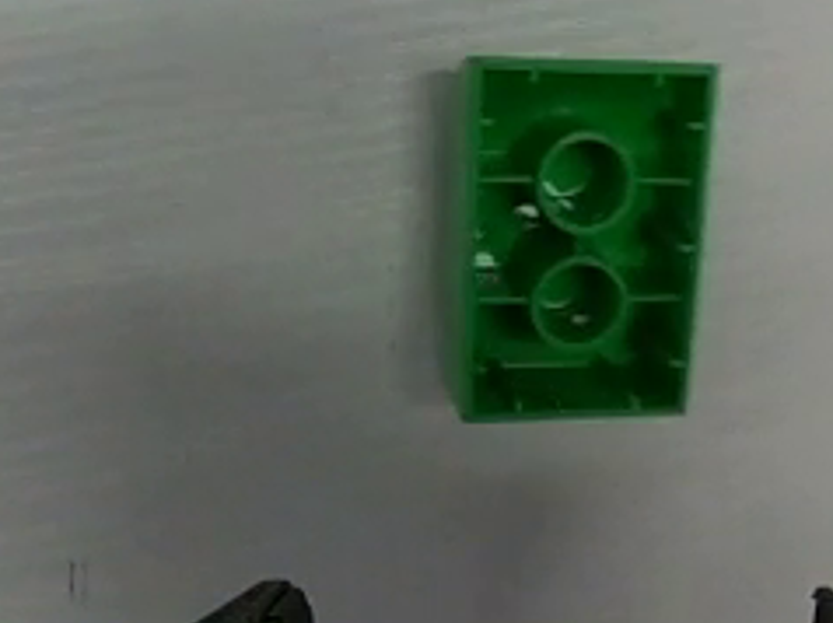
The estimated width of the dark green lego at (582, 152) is 3.2 cm.
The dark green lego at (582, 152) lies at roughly 17.6 cm from the camera.
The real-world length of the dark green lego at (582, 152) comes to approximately 4.6 cm.
